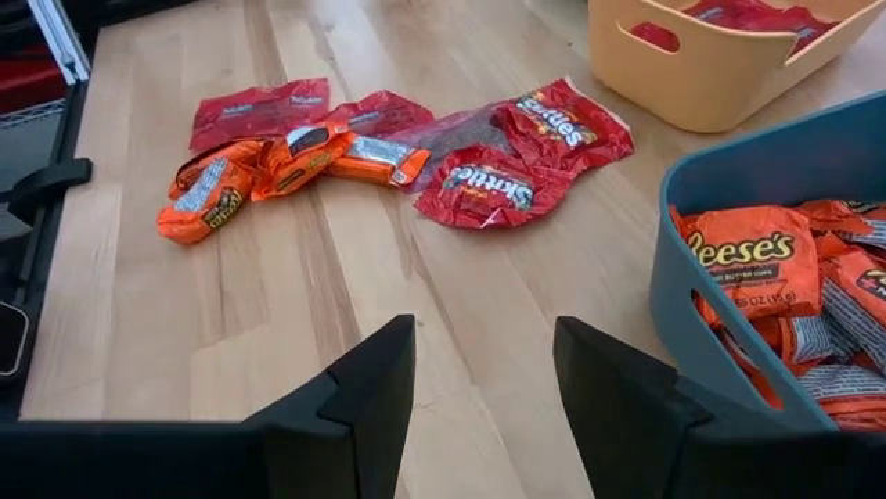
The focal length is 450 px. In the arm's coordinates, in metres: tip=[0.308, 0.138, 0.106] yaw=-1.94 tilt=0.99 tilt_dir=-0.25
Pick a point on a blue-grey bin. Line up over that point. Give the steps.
Blue-grey bin: at (817, 158)
Spot straight below the gripper: (515, 441)
Gap right in the image: about 0.156 m
Gap up in the image: about 0.111 m
Image right, in the arm's axes = (cos(yaw), sin(yaw)) = (cos(-1.94), sin(-1.94)) = (-0.361, -0.933)
Image up, in the arm's axes = (-sin(yaw), cos(yaw)) = (0.933, -0.361)
Move = gap right * image right + gap up * image up = 0.156 * (-0.361, -0.933) + 0.111 * (0.933, -0.361) = (0.047, -0.186) m
New position = tip + move = (0.308, 0.138) + (0.047, -0.186) = (0.355, -0.048) m
Distance to move = sqrt(0.047^2 + (-0.186)^2) = 0.192 m
Already lined up (within 0.02 m)? 0.192 >= 0.02, so no
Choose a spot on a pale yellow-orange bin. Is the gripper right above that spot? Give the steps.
Pale yellow-orange bin: at (706, 85)
Spot straight below the gripper: (515, 441)
Gap right in the image: about 0.133 m
Gap up in the image: about 0.186 m
Image right, in the arm's axes = (cos(yaw), sin(yaw)) = (cos(-1.94), sin(-1.94)) = (-0.361, -0.933)
Image up, in the arm's axes = (-sin(yaw), cos(yaw)) = (0.933, -0.361)
Move = gap right * image right + gap up * image up = 0.133 * (-0.361, -0.933) + 0.186 * (0.933, -0.361) = (0.126, -0.191) m
New position = tip + move = (0.308, 0.138) + (0.126, -0.191) = (0.434, -0.053) m
Distance to move = sqrt(0.126^2 + (-0.191)^2) = 0.229 m
Lined up (within 0.02 m)? 0.229 >= 0.02, so no
